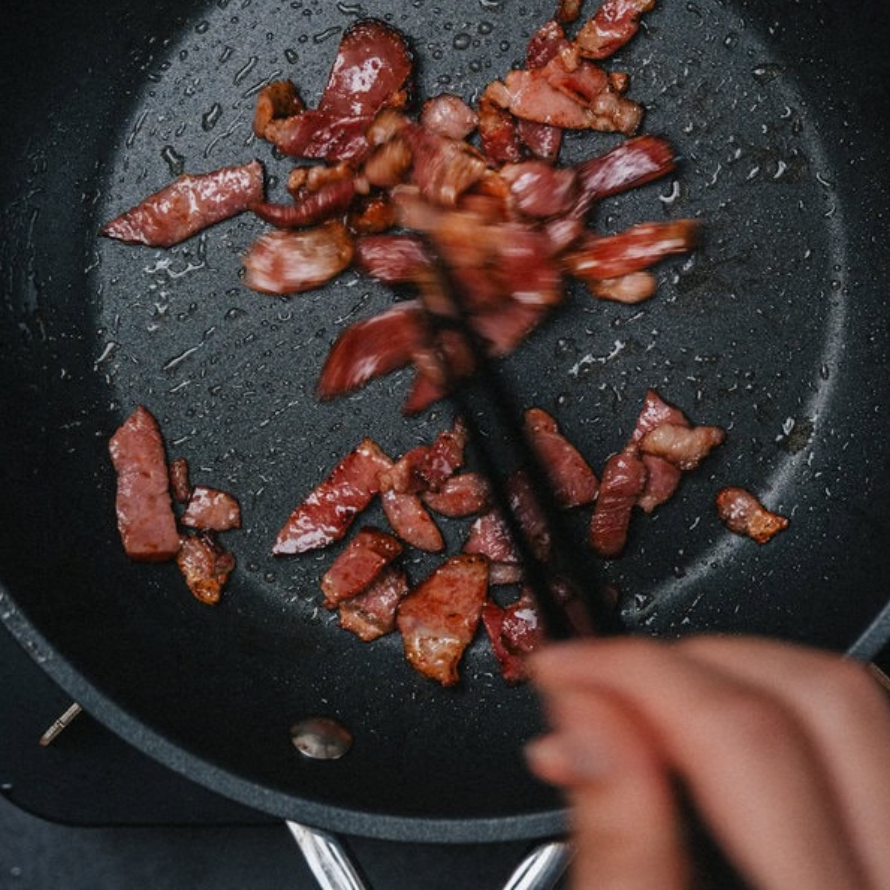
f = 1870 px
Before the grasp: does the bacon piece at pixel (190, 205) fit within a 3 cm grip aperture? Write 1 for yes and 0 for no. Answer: 1
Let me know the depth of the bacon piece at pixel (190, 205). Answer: 49.3 cm from the camera.
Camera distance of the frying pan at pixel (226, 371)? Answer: Looks like 49.7 cm.
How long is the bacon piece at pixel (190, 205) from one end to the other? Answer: I'd say 4.4 cm.
